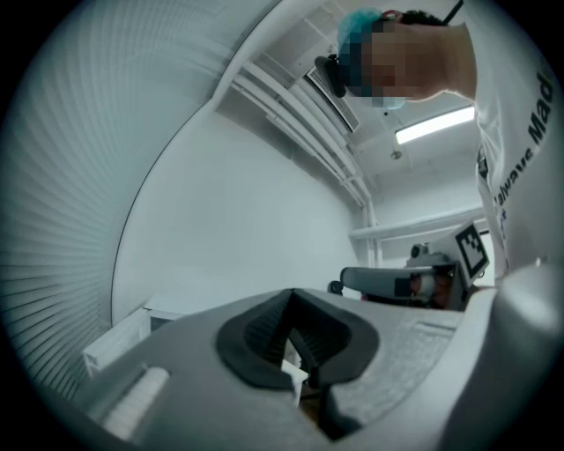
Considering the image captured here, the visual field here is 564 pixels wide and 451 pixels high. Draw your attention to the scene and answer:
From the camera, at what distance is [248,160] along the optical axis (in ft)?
4.026

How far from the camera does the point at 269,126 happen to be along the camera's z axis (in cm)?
151.5

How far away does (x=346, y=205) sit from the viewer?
9.402 feet

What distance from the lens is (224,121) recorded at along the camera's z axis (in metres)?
1.074

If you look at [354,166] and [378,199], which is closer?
[354,166]

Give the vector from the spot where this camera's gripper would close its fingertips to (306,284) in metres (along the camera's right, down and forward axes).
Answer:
(0.238, 0.674, 1.432)

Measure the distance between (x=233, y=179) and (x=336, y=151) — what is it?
1.405 m

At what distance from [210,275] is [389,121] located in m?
3.012

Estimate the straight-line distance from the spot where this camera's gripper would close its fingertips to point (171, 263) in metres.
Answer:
0.959

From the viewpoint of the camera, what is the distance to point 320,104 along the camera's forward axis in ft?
3.769

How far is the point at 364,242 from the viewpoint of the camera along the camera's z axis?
9.443ft

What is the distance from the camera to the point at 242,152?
1195mm

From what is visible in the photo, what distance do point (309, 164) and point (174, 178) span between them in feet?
6.109

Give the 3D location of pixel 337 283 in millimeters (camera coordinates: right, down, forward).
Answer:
(780, 897, 1874)

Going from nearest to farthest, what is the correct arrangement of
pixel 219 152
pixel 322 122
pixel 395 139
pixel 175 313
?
pixel 175 313 → pixel 219 152 → pixel 322 122 → pixel 395 139

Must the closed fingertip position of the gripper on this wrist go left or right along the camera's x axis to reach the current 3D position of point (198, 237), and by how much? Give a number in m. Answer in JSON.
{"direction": "left", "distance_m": 0.624}

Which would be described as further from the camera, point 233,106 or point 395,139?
point 395,139

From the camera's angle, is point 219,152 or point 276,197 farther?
point 276,197

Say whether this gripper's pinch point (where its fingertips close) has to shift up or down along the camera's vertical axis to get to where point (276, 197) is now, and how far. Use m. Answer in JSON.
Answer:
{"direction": "up", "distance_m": 0.347}

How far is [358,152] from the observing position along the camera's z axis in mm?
2091

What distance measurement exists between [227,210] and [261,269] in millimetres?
590

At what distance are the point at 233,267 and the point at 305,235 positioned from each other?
97.3 cm

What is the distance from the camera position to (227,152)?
1080 millimetres

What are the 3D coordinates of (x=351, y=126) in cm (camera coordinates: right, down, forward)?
(79.4, -120.6, 131.2)

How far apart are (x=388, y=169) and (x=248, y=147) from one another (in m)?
2.932

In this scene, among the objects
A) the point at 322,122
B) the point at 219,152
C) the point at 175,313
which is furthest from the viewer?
the point at 322,122

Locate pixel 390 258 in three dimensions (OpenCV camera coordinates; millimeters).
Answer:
(2189, 707, 2324)
